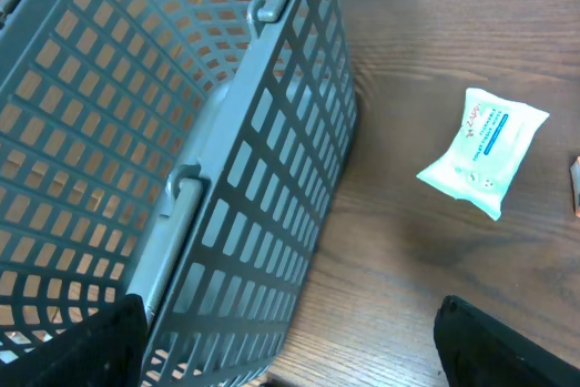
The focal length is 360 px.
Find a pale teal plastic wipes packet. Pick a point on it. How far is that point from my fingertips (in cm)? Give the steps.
Where the fingertips would meet: at (283, 315), depth ≈ 9.5 cm
Pale teal plastic wipes packet: at (474, 171), depth ≈ 36.4 cm
Ahead = object depth - fingertip depth = 36.4 - 9.5 = 26.9 cm
Right of the fingertips ≈ 19.0 cm
Down from the fingertips ≈ -5.0 cm
Straight-line distance = √(ahead² + right² + down²) = √(26.9² + 19.0² + (-5.0)²) = 33.3 cm
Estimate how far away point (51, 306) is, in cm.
36.3
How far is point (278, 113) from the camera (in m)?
0.231
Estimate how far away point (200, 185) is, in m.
0.149
